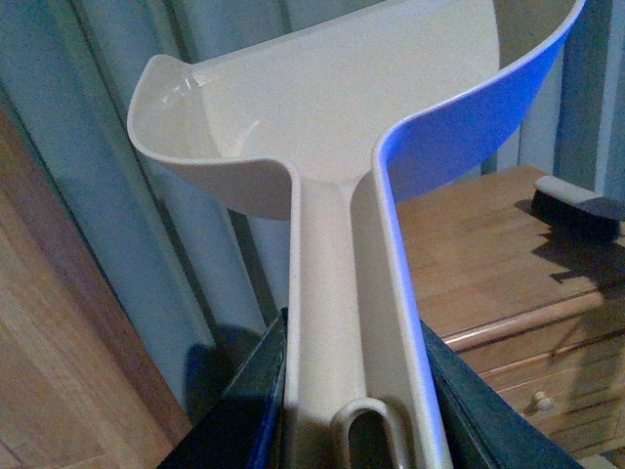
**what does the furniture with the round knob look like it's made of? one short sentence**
It looks like it's made of wood.

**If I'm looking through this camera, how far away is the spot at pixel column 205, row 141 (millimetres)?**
Around 245 mm.

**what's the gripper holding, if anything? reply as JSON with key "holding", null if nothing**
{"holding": "dustpan"}

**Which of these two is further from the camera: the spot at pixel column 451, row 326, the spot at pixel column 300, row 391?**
The spot at pixel column 451, row 326.

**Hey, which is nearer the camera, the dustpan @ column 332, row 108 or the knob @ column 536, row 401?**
The dustpan.

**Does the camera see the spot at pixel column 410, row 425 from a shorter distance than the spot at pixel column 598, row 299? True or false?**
True.

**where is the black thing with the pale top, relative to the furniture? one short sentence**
It's sitting on top of the furniture, on the right side.

